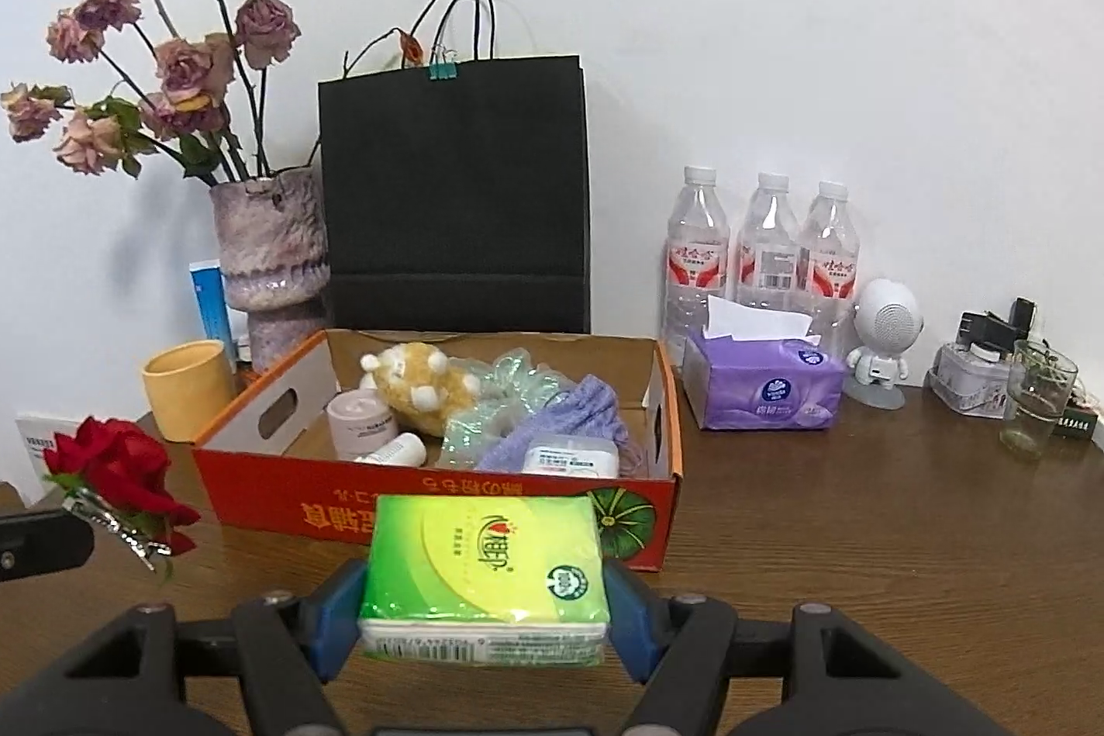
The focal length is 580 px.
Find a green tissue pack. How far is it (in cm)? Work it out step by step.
Pixel: (490, 580)
Edges: (367, 579), (602, 582)
Apparent size = √((602 - 367)² + (582 - 579)²) = 235 px
Real size ≈ 5.6 cm
Depth = focal length × real size / apparent size = 580 × 5.6 / 235 = 13.8 cm
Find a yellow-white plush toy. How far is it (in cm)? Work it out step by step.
Pixel: (412, 377)
Edges: (395, 412), (440, 351)
Apparent size = √((440 - 395)² + (412 - 351)²) = 76 px
Real size ≈ 5.8 cm
Depth = focal length × real size / apparent size = 580 × 5.8 / 76 = 44.3 cm
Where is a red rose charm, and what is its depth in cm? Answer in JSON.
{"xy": [111, 471], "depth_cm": 15.2}
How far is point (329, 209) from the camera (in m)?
0.52
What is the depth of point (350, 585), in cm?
12.3
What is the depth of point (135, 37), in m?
0.56
